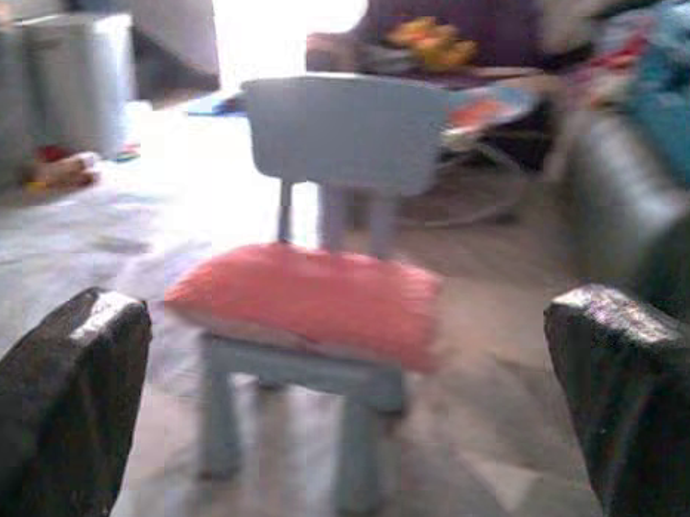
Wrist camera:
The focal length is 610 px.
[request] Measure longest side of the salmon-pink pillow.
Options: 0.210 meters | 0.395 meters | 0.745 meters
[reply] 0.395 meters
